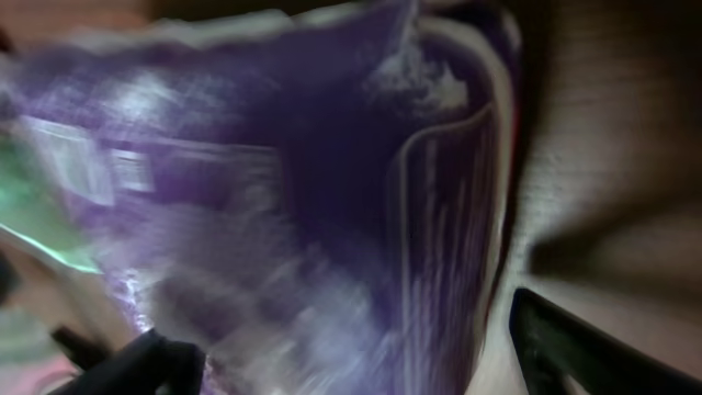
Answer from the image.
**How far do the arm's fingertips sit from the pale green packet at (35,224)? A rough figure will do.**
24 cm.

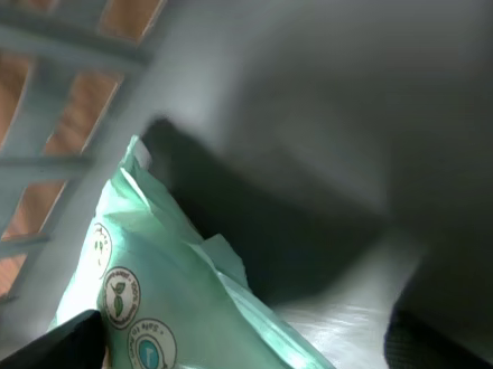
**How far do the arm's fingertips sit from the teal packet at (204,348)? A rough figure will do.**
2 cm.

